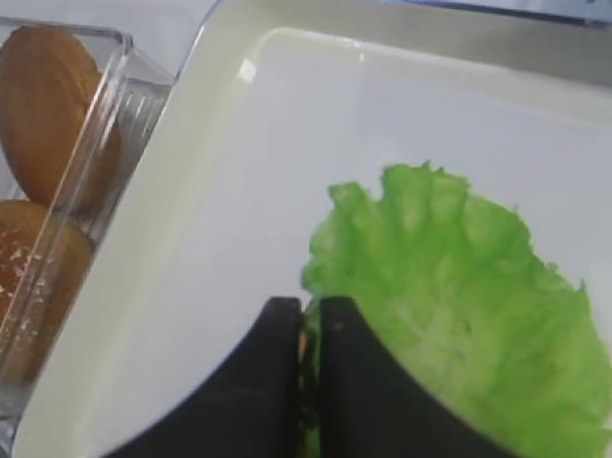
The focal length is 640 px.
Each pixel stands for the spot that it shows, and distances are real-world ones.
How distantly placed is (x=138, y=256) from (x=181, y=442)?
245 millimetres

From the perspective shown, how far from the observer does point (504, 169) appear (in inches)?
8.89

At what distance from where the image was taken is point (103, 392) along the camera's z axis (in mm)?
306

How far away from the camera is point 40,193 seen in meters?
0.33

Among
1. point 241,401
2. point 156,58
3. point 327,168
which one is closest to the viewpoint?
point 241,401

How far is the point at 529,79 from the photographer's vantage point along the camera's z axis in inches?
9.03

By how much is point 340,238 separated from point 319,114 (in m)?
0.16

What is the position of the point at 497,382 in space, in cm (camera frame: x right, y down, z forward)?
(4.3, 3.4, 14.5)

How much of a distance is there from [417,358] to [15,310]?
206mm

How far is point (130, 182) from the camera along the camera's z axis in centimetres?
29.4

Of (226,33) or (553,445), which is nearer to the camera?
(553,445)

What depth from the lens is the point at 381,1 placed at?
0.806 ft

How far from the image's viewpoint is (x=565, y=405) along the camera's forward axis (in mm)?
147

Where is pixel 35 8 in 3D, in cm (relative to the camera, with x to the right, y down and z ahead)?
(-18.4, -15.0, 44.0)

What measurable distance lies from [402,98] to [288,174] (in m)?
0.06

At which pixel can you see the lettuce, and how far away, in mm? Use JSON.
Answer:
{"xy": [467, 314], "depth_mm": 145}

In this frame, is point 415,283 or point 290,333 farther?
point 415,283

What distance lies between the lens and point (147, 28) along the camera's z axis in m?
0.37
